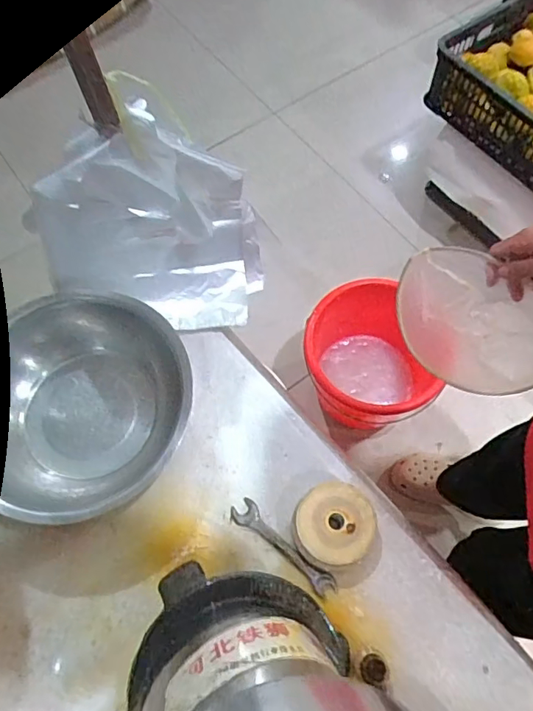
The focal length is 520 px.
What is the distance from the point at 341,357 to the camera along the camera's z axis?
129.3 cm

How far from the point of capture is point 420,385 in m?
1.123

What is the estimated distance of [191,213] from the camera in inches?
27.92

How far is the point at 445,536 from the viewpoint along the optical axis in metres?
1.150

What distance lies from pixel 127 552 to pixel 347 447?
687mm

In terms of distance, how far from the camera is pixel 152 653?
53.6cm

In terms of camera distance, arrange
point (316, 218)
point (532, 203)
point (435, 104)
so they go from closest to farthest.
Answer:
point (532, 203) → point (435, 104) → point (316, 218)

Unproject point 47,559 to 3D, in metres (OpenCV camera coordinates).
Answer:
(-0.287, 0.268, 0.680)

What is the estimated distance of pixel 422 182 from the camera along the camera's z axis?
147.0 centimetres

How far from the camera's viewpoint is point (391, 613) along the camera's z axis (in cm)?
64.2

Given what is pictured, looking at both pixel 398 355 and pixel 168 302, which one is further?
pixel 398 355

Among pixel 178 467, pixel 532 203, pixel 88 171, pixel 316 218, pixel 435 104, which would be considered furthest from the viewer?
pixel 316 218

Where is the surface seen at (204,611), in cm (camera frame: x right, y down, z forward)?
(-6.4, 26.5, 53.8)

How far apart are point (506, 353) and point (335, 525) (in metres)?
0.331

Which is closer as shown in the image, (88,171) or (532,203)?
(88,171)

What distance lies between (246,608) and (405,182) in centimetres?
128.6

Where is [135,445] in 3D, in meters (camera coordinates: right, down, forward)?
(-0.184, 0.127, 0.730)

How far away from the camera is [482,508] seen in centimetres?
100.9

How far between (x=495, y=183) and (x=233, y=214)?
0.755 meters

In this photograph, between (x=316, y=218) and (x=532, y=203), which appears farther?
(x=316, y=218)

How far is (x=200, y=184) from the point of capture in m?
0.704

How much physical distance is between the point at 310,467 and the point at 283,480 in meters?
0.042

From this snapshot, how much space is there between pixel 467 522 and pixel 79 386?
0.878m
